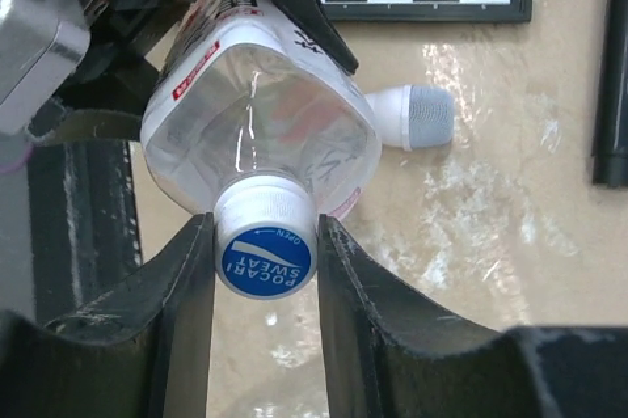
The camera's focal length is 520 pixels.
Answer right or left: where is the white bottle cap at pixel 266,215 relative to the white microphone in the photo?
left
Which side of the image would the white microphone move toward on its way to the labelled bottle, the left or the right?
left
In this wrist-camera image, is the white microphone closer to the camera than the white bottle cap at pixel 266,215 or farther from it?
farther
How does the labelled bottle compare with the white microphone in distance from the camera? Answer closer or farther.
closer
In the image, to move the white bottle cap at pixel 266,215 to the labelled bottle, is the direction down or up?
up
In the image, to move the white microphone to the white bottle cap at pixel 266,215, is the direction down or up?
down
